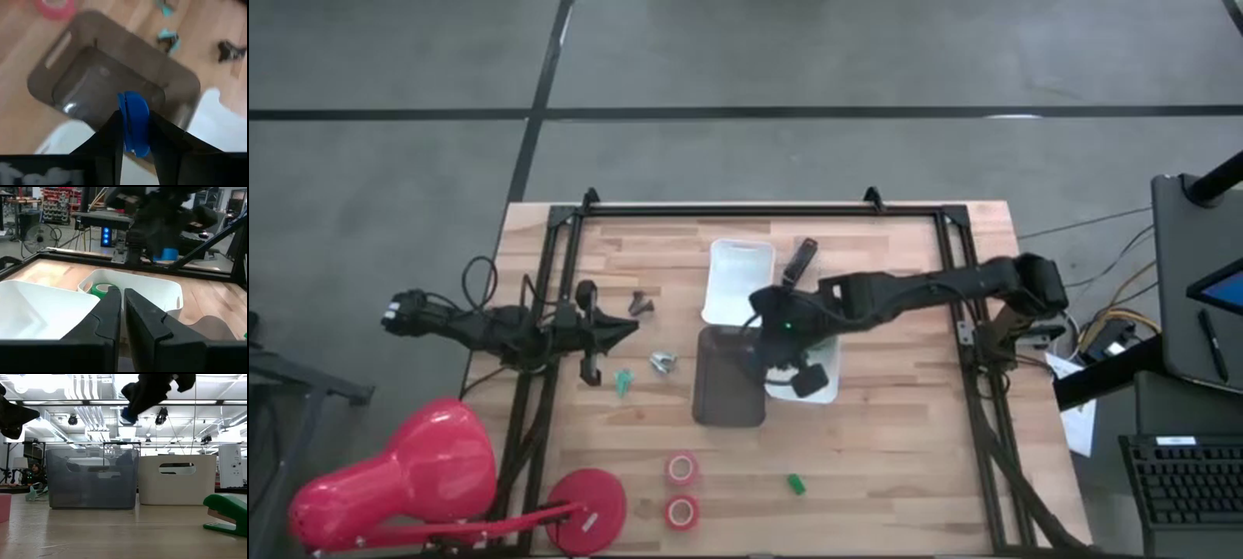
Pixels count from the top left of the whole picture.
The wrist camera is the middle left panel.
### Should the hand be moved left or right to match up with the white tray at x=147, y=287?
Right

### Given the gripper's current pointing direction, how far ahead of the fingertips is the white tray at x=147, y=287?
13.4 inches

